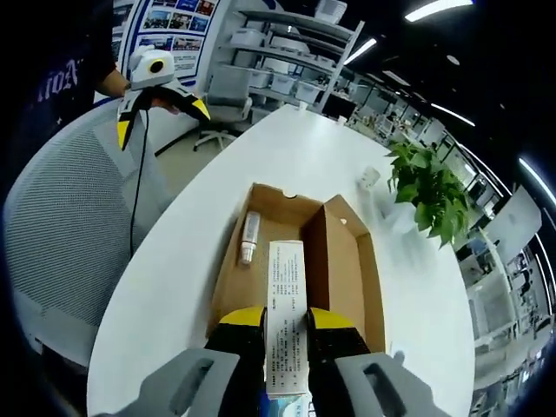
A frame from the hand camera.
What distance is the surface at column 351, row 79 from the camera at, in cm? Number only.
466.5

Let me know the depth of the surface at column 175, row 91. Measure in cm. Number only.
20.8

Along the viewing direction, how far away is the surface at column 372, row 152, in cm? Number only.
111.6

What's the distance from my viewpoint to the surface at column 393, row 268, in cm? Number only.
44.9

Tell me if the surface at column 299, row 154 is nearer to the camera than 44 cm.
no

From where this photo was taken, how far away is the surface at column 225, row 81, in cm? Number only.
152.8

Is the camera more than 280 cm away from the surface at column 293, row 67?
yes

